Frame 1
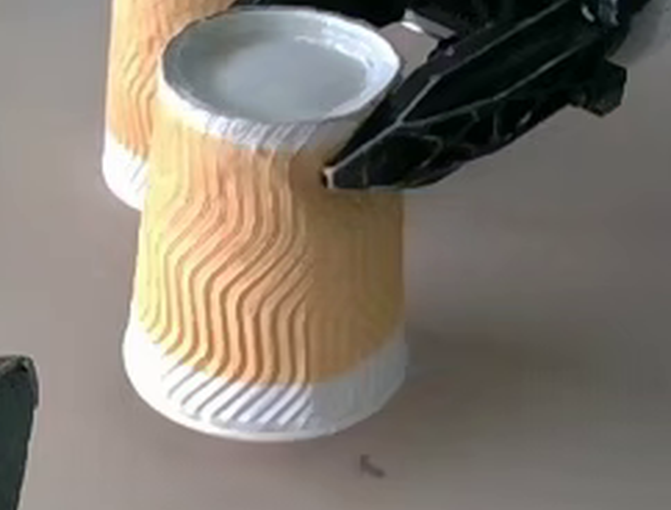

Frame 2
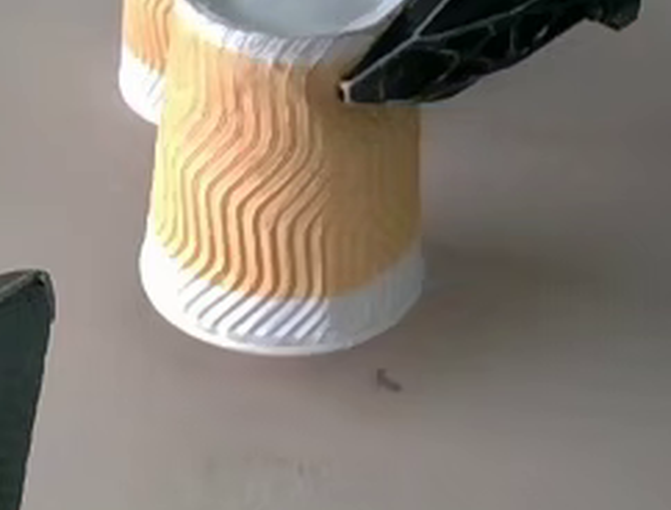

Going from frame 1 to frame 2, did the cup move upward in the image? yes
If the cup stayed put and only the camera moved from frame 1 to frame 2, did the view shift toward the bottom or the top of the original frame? the bottom
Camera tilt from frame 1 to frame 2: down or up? down
